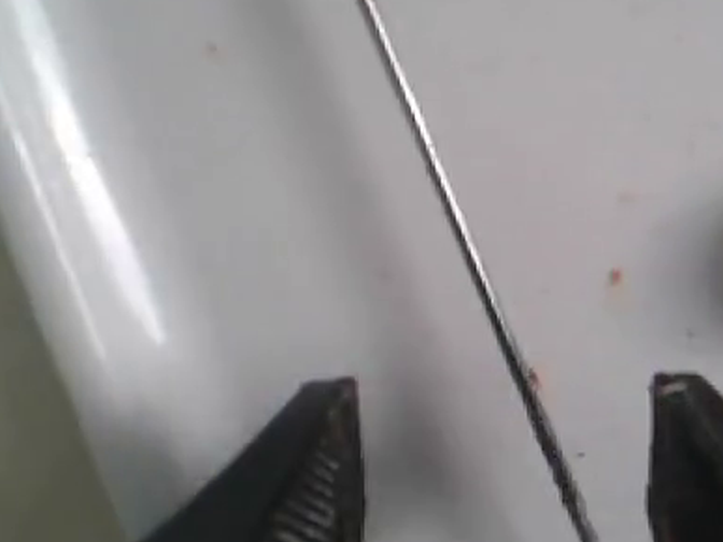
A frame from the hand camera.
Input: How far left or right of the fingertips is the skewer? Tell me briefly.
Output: Just about 7 mm to the right.
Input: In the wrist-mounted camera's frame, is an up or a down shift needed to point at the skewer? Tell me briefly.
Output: Direction: down.
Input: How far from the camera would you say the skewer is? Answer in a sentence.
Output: Its depth is about 149 mm.
